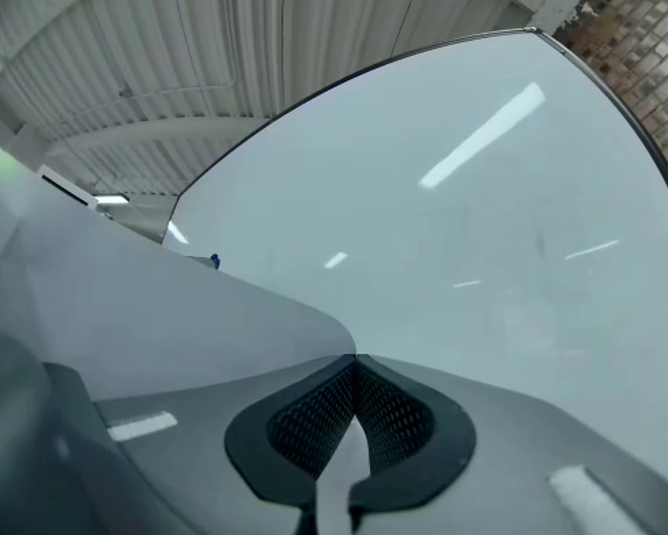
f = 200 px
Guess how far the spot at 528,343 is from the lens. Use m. 0.100 metres
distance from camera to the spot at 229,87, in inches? 48.9 inches
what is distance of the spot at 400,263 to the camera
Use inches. 6.6 inches
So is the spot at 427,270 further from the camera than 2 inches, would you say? Yes
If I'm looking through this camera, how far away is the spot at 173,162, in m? 1.995 metres
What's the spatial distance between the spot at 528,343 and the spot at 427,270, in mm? 92 millimetres
